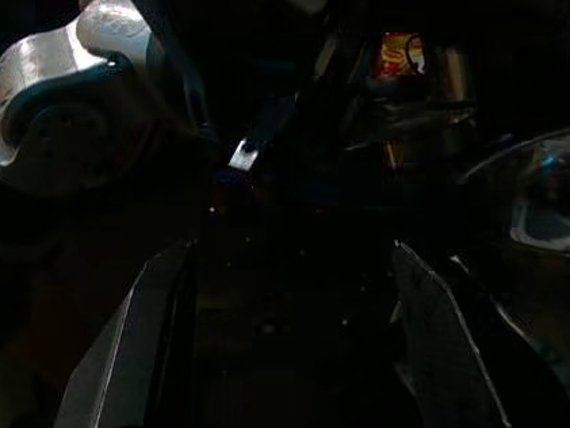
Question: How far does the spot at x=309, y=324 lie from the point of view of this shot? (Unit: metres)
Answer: Looks like 0.334m.

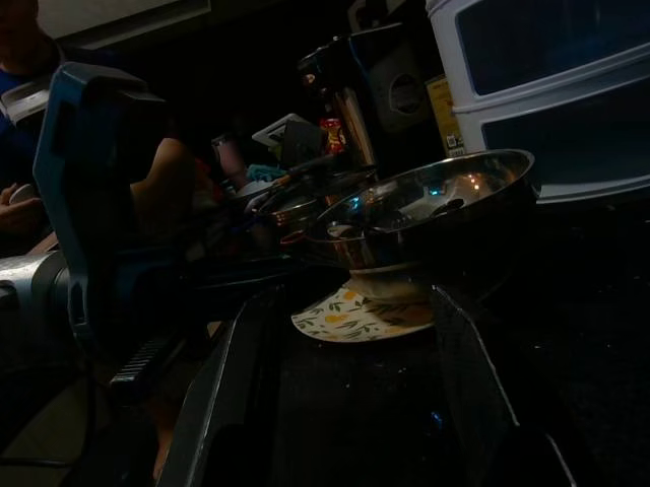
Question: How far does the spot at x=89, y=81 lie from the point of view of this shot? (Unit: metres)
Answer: Looks like 0.150m.

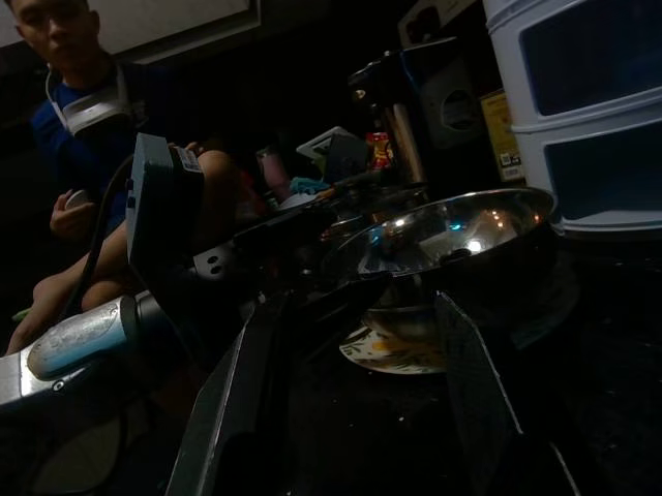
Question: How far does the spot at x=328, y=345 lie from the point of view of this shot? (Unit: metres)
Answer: Looks like 0.225m.

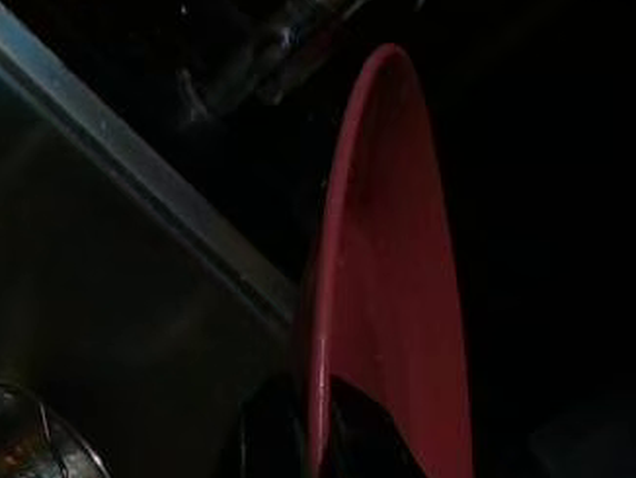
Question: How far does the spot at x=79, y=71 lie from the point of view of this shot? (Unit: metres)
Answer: Looks like 0.388m.

